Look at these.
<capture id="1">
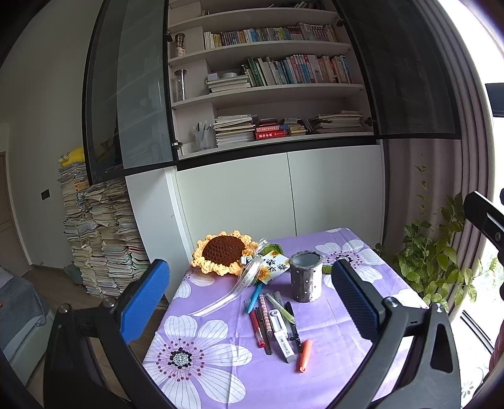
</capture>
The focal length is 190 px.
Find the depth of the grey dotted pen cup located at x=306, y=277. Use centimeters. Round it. 36
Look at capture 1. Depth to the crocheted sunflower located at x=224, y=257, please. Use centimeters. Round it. 53
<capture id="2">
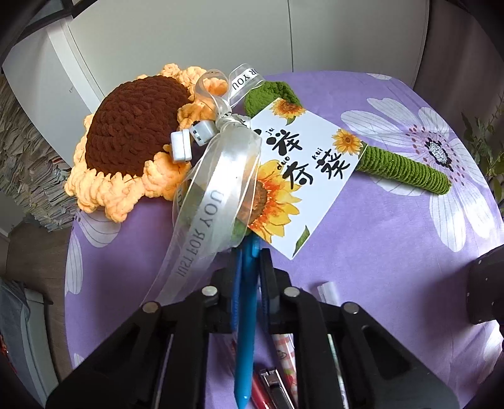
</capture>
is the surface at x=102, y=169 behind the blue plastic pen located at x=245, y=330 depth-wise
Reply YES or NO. YES.
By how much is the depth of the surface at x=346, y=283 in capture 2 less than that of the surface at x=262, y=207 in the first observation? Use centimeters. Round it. 78
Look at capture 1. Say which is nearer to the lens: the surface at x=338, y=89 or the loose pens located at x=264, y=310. loose pens located at x=264, y=310
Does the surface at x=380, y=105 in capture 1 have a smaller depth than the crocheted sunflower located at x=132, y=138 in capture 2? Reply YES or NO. NO.
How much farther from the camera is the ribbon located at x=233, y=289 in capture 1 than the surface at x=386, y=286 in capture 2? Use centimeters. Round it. 34
